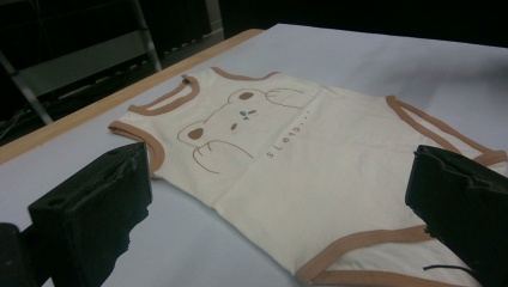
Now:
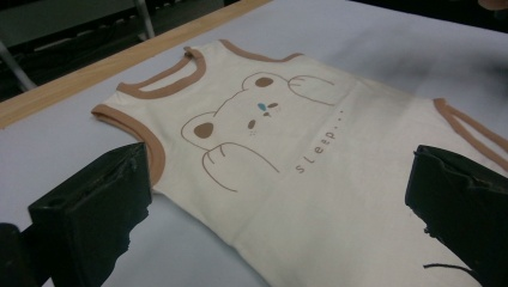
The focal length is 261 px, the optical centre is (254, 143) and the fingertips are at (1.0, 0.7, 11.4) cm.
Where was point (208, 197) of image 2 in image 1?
[196, 177]
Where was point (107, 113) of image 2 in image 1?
[120, 127]
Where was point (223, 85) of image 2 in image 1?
[212, 100]
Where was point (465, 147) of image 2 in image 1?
[408, 129]
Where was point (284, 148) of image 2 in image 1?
[258, 141]
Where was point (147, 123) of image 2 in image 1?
[151, 132]
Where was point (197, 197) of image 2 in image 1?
[188, 178]
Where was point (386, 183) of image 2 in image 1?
[338, 159]
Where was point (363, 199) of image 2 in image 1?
[318, 171]
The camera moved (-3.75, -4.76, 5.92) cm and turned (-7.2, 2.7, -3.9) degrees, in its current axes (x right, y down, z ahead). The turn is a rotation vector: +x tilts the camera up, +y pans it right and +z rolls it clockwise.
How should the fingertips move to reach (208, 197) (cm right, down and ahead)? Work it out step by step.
In image 1: (196, 177)
Lens distortion: small
Corrected for the turn = (196, 177) rotated by (7.2, -2.7, 3.9) degrees = (182, 140)
Parallax in y = 140 - 197 = -57 px
Pixels from centre = 140 - 143 = -3 px
Depth = (focal length * move down - pixels from centre * move ahead) / parallax = (261 * (-4.76) - (-3) * 5.92) / (-57) = (-1242.36 - (-17.76)) / (-57) = -1224.6 / (-57) = 21.5 cm
Right of the camera = (x - centre x) * depth / focal length = (208 - 254) * 21.5 / 261 = -3.8 cm
Down from the camera = (y - centre y) * depth / focal length = (197 - 143) * 21.5 / 261 = 4.4 cm
Offset = (right, down, depth) - fingertips = (-3.8, 4.4, 21.5) - (1.0, 0.7, 11.4) = (-4.8, 3.7, 10.1) cm
Would the fingertips close on that exact spot? no
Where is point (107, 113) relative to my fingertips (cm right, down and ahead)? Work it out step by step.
In image 1: (120, 127)
Lens distortion: small
Corrected for the turn = (120, 127) rotated by (7.2, -2.7, 3.9) degrees = (104, 83)
Parallax in y = 83 - 113 = -30 px
Pixels from centre = 83 - 143 = -60 px
Depth = (focal length * move down - pixels from centre * move ahead) / parallax = (261 * (-4.76) - (-60) * 5.92) / (-30) = (-1242.36 - (-355.2)) / (-30) = -887.16 / (-30) = 29.6 cm
Right of the camera = (x - centre x) * depth / focal length = (107 - 254) * 29.6 / 261 = -16.7 cm
Down from the camera = (y - centre y) * depth / focal length = (113 - 143) * 29.6 / 261 = -3.4 cm
Offset = (right, down, depth) - fingertips = (-16.7, -3.4, 29.6) - (1.0, 0.7, 11.4) = (-17.7, -4.1, 18.2) cm
Would the fingertips close on that exact spot? no
